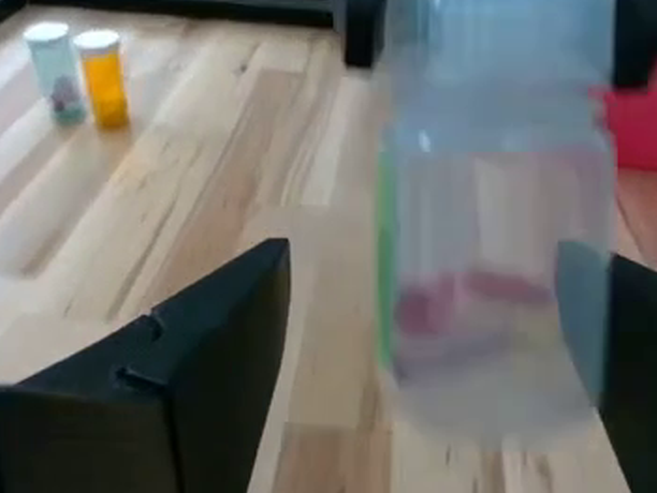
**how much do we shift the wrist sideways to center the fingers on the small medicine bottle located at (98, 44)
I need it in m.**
left by 0.197

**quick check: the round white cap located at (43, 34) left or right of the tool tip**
left

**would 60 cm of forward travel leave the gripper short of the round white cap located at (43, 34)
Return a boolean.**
False

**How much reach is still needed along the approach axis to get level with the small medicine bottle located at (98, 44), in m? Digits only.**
0.301

